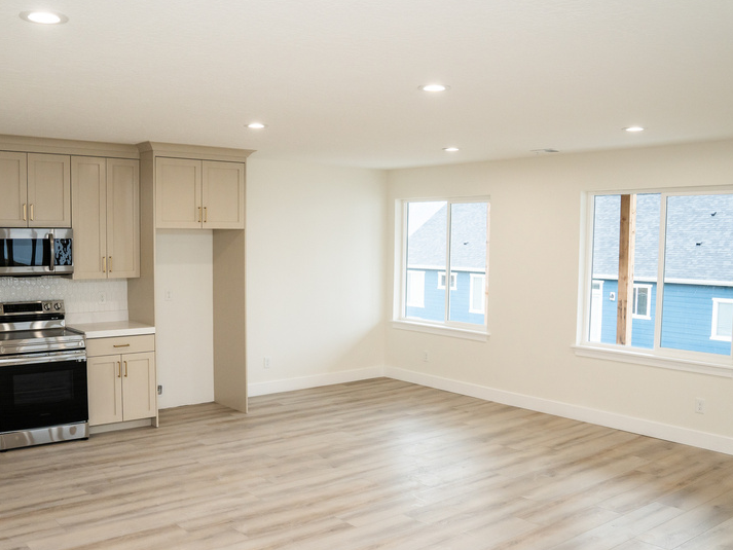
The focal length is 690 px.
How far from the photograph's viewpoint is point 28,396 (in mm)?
5181

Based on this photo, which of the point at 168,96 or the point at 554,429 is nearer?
the point at 168,96

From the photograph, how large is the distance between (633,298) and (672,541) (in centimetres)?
281

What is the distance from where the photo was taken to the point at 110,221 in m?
5.89

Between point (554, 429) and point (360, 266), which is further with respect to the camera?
point (360, 266)

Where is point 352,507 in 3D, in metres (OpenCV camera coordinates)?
(-0.09, 1.44, 4.25)

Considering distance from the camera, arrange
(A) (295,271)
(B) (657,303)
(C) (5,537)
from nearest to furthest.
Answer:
(C) (5,537)
(B) (657,303)
(A) (295,271)

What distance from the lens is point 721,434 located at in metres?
5.63

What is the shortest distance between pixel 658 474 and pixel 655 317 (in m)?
1.55

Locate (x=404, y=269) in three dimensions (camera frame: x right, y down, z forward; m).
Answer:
(0.44, -0.06, 8.32)

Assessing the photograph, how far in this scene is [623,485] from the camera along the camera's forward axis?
15.7 feet

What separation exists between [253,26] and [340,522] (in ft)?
9.10

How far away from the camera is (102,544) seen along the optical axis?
360 cm

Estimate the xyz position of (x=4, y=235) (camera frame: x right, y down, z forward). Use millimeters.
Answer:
(-2863, -312, 5294)

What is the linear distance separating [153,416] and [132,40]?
3903 mm

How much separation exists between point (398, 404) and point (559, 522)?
2950 mm

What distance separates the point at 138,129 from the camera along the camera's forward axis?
5.05m

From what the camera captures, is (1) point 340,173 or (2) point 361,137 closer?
(2) point 361,137

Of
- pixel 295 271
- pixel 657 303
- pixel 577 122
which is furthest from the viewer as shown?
pixel 295 271

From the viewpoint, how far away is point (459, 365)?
7.56 metres

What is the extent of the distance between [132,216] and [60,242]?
683 millimetres

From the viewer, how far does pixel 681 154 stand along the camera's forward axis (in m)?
5.86

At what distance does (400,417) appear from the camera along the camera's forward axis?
6427mm
